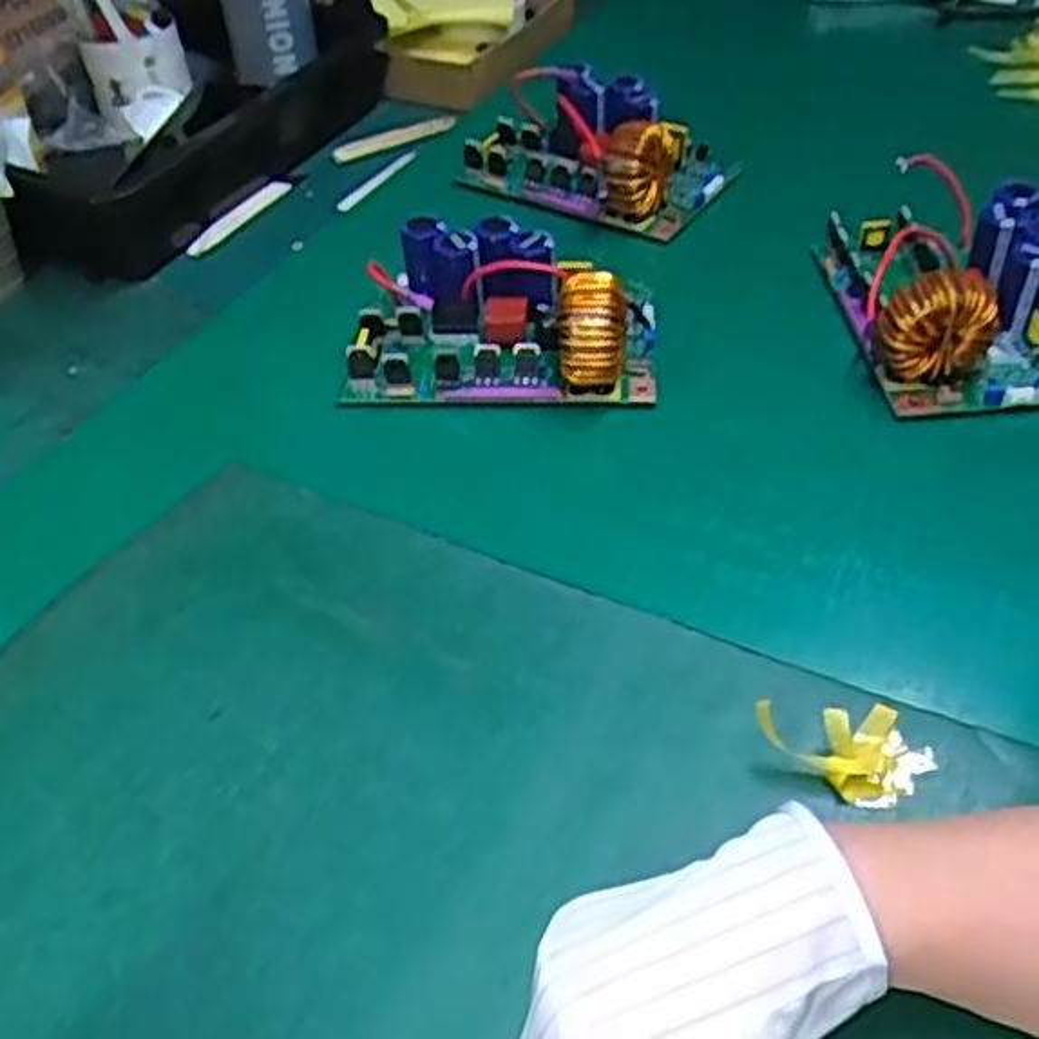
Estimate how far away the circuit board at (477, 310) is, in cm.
66.2
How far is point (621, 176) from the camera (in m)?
0.788
